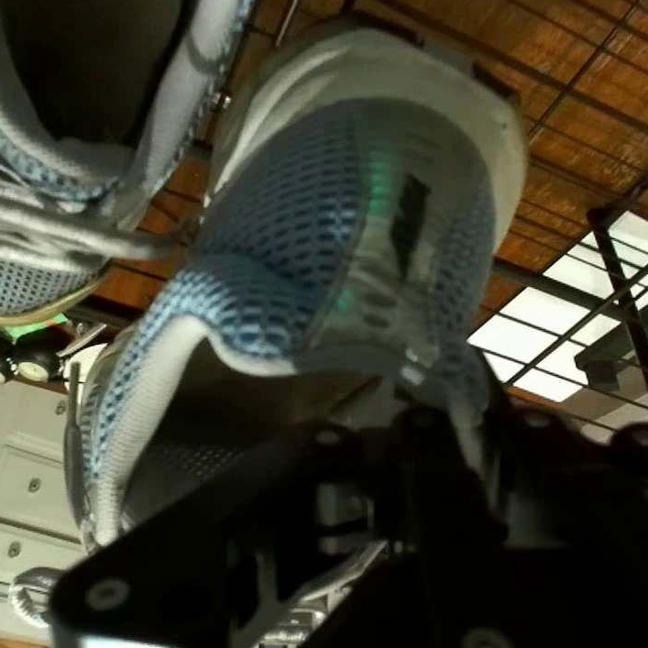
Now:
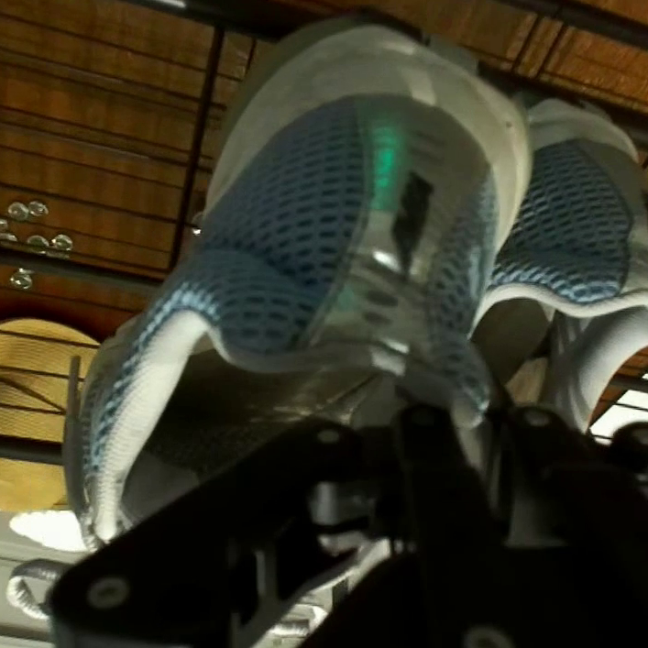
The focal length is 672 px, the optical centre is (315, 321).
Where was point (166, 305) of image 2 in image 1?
moved
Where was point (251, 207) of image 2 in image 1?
moved
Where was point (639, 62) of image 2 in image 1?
out of view
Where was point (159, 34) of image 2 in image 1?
out of view
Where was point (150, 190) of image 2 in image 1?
out of view
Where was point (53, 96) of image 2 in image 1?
out of view
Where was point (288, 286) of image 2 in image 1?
moved
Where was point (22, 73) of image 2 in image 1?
out of view
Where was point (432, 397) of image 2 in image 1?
on the gripper
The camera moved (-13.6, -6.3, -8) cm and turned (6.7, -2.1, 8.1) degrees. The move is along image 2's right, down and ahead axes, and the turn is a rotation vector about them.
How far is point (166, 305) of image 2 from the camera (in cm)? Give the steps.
Same point in image 1: it moved, so can't triangulate
Estimated depth ≈ 14.7 cm
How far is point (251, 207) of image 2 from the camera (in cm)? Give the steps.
Same point in image 1: it moved, so can't triangulate
Estimated depth ≈ 15.3 cm
